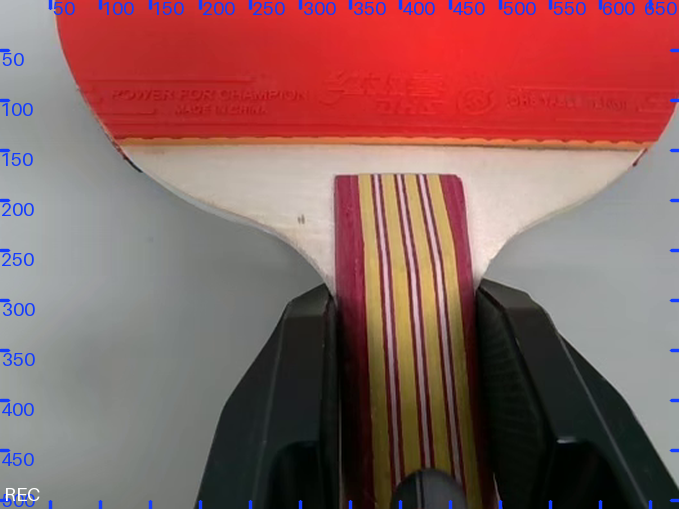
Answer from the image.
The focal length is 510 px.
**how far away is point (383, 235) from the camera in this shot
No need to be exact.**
9 centimetres

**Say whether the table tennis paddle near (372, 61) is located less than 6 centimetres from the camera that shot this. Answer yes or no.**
no

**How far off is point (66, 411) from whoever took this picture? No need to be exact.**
10 centimetres

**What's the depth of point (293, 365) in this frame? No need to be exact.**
7 centimetres

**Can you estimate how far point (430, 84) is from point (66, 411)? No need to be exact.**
10 centimetres

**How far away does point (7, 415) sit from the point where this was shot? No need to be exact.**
10 centimetres

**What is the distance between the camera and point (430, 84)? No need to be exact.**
10 centimetres

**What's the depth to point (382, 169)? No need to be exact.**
10 centimetres

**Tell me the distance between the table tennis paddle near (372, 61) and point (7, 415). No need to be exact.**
10 centimetres

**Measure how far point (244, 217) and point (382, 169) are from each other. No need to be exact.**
3 centimetres

